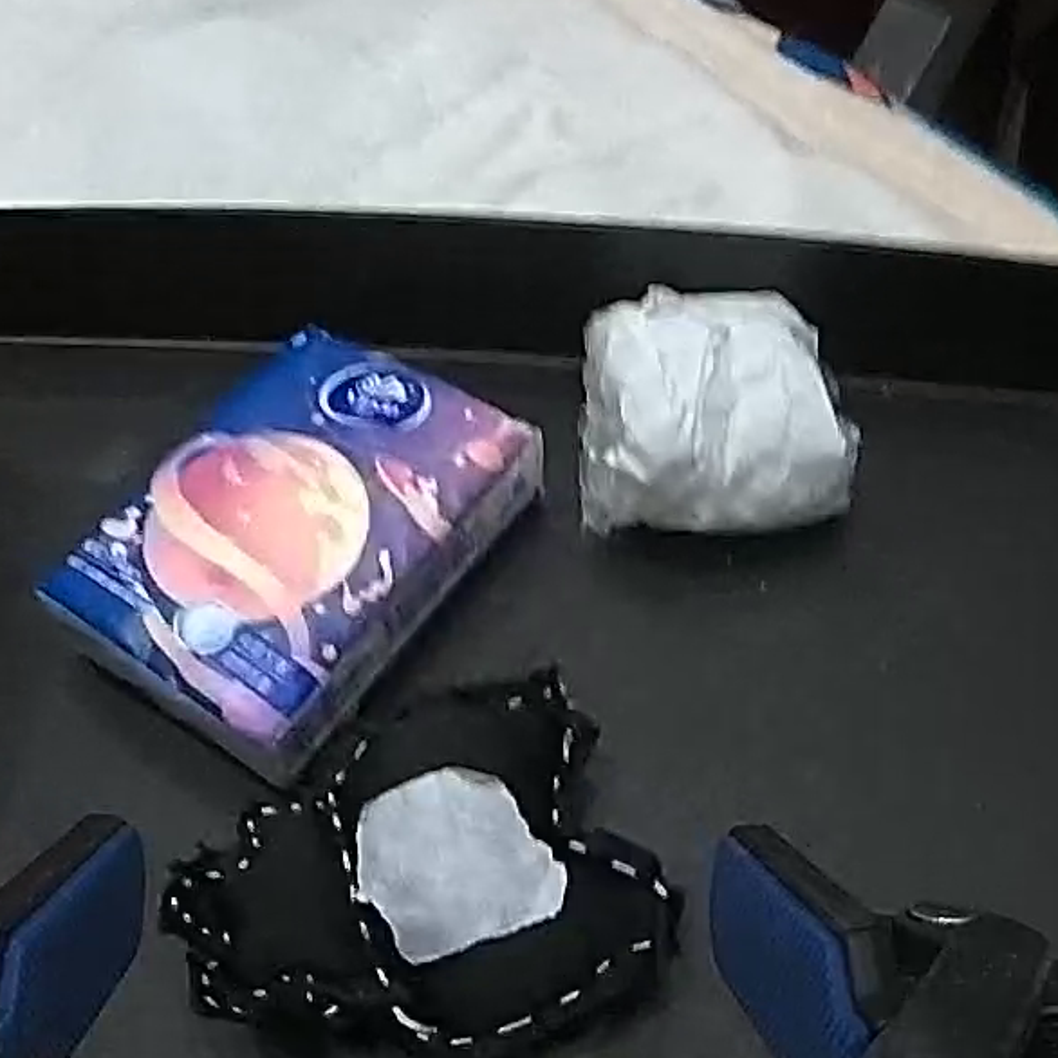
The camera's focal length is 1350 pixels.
Does this frame include the black tray? Answer yes or no.
yes

Where in the image can you see the white crumpled wad?
706,416

So how far away from us is the blue tissue pack at 291,560 in this picture (mm)? Answer in a sentence.
The camera is 206 mm from the blue tissue pack at 291,560.

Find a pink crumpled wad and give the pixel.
I don't see the pink crumpled wad anywhere in the frame.

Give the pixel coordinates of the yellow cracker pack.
I can't spot any yellow cracker pack.

